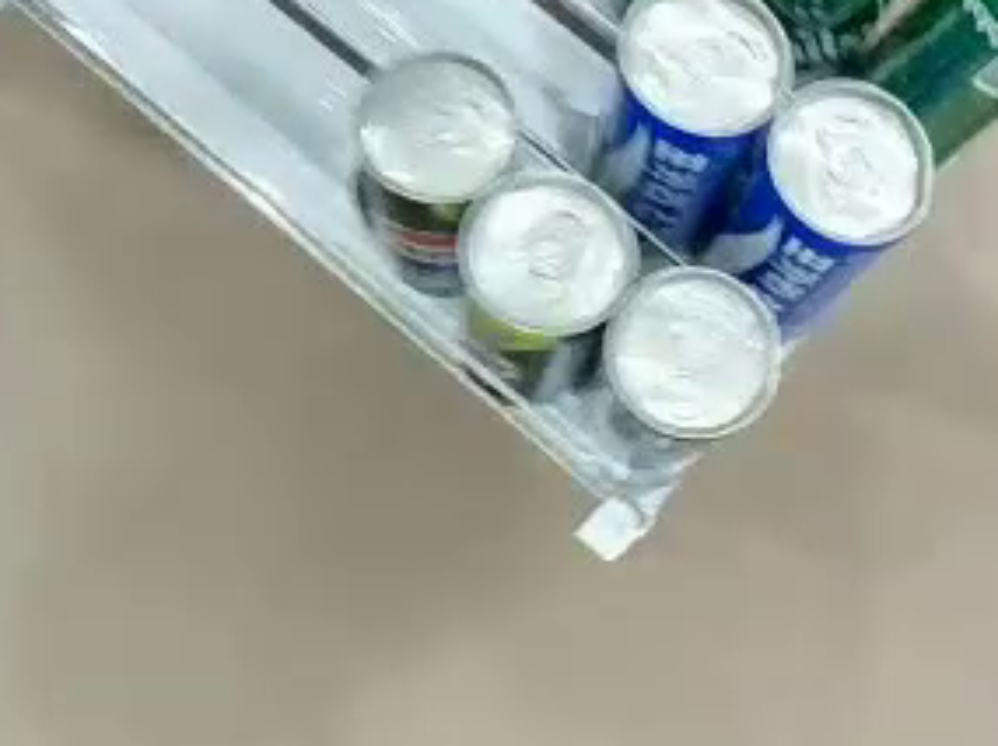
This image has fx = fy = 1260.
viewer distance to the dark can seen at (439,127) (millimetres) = 379
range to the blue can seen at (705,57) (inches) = 14.3
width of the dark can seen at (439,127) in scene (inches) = 1.6
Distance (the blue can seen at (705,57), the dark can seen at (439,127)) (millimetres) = 84
